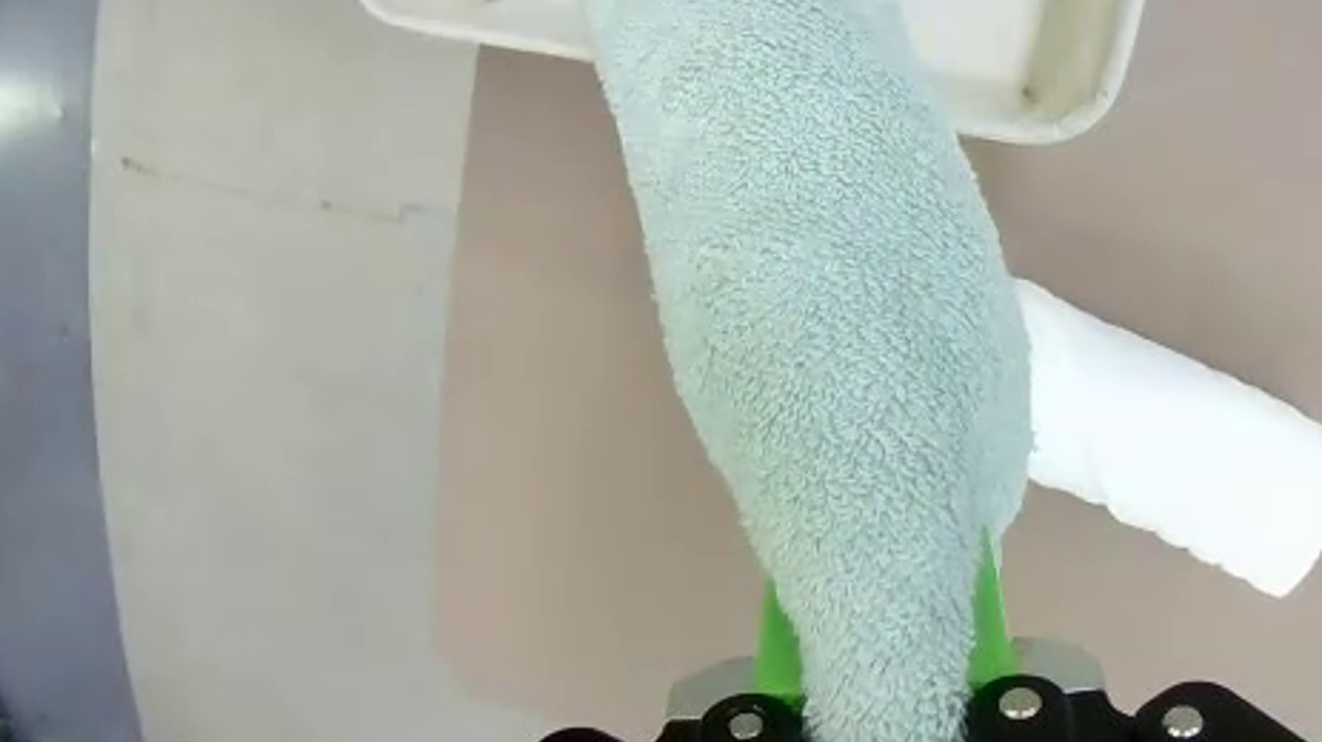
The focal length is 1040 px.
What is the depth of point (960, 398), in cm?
13.4
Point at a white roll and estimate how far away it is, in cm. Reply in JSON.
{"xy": [1206, 463], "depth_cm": 43.7}
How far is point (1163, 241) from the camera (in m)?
0.483
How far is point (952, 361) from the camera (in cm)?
13.5
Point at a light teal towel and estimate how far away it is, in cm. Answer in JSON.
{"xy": [843, 335], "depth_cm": 13.4}
